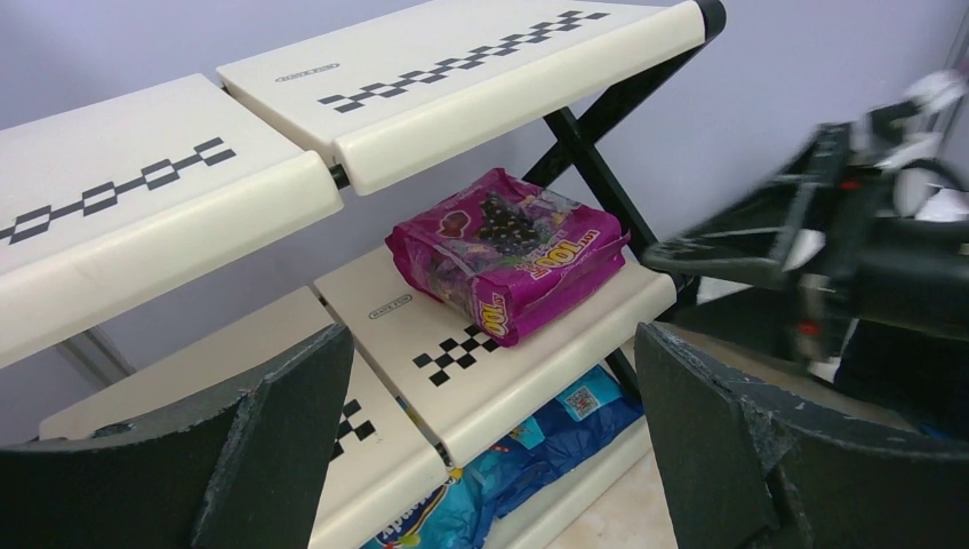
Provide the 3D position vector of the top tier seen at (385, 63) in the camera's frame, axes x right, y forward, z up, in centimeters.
(-6.7, 30.8, 13.2)
